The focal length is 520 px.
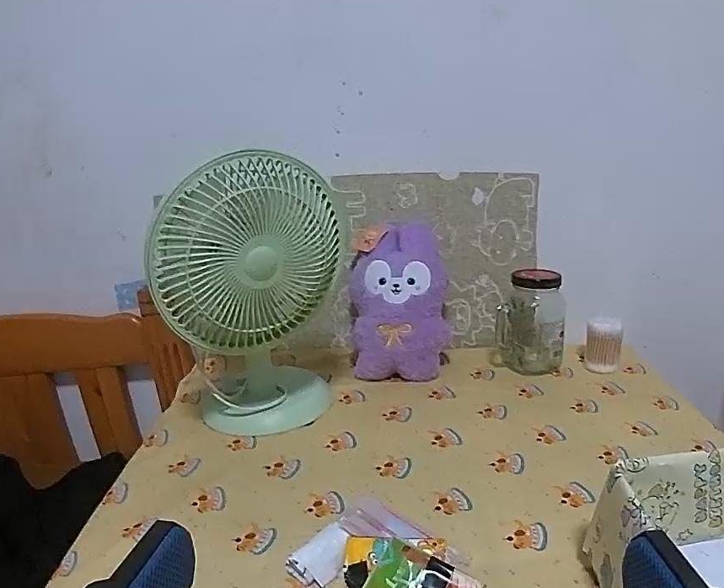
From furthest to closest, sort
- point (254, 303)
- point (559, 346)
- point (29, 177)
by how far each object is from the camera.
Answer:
1. point (29, 177)
2. point (559, 346)
3. point (254, 303)

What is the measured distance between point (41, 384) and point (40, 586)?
366 millimetres

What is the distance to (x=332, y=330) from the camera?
0.83 metres

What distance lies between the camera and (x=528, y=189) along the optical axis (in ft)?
2.52

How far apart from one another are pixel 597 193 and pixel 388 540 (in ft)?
2.13

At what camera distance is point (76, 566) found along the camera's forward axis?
1.210 ft

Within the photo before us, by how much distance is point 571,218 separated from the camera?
2.545 ft

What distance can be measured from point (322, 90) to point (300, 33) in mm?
101

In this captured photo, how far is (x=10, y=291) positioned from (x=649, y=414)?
1.06 meters

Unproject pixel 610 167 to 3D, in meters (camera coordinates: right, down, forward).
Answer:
(0.391, -0.217, 0.753)

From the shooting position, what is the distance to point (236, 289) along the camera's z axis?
51.1 cm

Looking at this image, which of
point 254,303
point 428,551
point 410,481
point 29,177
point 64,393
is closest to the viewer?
point 428,551

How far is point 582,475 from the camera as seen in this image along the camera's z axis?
1.517ft

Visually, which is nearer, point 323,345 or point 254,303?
point 254,303

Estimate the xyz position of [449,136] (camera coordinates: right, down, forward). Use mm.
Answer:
(127, -241, 753)

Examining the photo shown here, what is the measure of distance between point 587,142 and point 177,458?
0.74 meters

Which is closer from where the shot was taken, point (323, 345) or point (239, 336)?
point (239, 336)

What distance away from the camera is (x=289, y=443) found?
574mm

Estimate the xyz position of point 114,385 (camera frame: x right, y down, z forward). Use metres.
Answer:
(-0.435, 0.144, 0.825)

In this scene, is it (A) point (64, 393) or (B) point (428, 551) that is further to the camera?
(A) point (64, 393)

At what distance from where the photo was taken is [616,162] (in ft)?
2.46

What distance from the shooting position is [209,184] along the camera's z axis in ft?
1.59

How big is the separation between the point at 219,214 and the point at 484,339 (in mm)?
499
